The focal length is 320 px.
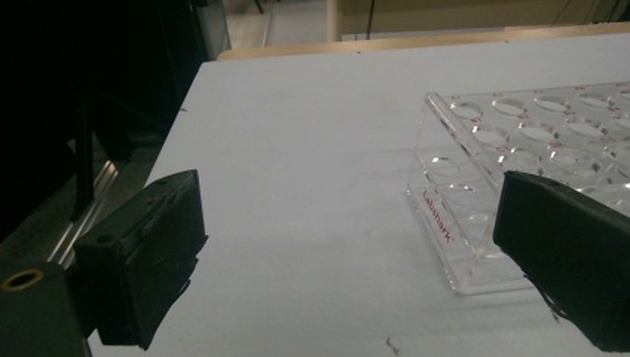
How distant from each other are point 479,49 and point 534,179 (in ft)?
1.29

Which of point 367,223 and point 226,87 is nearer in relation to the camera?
point 367,223

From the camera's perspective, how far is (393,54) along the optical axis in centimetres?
40.9

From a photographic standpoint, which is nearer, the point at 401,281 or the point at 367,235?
the point at 401,281

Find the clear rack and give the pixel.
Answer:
(520,149)

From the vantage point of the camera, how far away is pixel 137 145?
4.714 ft

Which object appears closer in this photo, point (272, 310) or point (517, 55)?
point (272, 310)

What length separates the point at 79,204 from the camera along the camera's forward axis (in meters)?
1.16

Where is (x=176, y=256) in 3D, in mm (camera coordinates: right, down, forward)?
(-33, 19, 76)

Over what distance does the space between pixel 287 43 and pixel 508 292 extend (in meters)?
2.58

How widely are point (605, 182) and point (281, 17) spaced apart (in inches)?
130.84

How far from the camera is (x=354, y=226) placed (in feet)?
0.66

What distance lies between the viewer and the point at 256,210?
8.37 inches

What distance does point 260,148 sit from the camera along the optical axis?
266 mm

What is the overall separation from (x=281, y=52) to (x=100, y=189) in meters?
1.13

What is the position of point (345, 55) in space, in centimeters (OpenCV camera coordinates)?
(4.1, -15.5, 40.9)

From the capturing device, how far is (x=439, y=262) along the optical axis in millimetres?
177

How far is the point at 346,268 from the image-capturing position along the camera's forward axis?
0.18 meters
